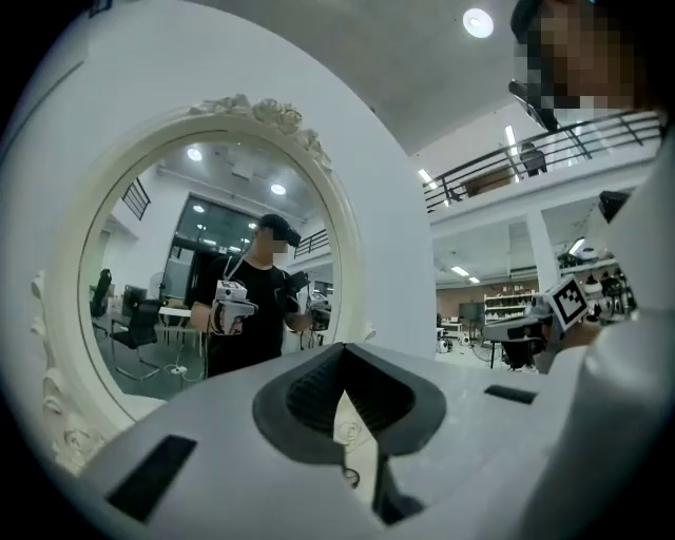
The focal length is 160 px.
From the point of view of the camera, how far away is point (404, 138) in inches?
124.47

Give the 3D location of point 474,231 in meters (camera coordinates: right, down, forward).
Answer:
(2.134, -0.581, 2.053)

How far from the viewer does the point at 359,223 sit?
0.390m

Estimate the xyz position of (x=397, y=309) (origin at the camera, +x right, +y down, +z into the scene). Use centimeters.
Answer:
(17.5, 12.8, 46.1)

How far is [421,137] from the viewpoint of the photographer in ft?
9.395

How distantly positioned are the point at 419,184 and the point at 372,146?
0.463 meters

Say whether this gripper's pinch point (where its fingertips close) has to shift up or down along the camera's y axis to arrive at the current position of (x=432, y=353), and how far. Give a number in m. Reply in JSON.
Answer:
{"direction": "down", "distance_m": 0.344}

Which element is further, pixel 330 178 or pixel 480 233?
pixel 480 233

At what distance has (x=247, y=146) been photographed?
246mm

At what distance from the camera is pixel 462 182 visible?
7.555 ft

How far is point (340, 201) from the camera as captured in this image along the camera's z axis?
0.320 meters

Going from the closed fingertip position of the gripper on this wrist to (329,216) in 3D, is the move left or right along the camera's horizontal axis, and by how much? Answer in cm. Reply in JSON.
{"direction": "left", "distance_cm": 3.0}

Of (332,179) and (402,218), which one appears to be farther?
(402,218)

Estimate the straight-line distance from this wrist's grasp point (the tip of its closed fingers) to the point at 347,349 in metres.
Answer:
0.013

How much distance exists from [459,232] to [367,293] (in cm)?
263.8

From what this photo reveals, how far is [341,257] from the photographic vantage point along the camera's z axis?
1.095 feet

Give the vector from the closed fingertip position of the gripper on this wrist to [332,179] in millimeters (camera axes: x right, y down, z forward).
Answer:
(-23, -243, 205)

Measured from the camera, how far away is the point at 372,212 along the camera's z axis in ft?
1.431

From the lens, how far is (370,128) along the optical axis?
22.06 inches

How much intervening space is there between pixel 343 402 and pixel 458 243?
3.435 meters

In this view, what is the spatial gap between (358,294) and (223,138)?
41.6 cm

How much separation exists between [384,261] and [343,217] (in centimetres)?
19.0

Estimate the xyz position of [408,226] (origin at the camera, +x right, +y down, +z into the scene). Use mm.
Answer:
(275, -167, 594)

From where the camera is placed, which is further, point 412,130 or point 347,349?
point 412,130

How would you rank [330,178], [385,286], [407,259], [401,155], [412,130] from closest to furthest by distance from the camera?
[330,178]
[385,286]
[407,259]
[401,155]
[412,130]

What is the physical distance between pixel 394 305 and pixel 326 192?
362mm

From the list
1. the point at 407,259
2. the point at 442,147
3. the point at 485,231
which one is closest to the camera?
the point at 407,259
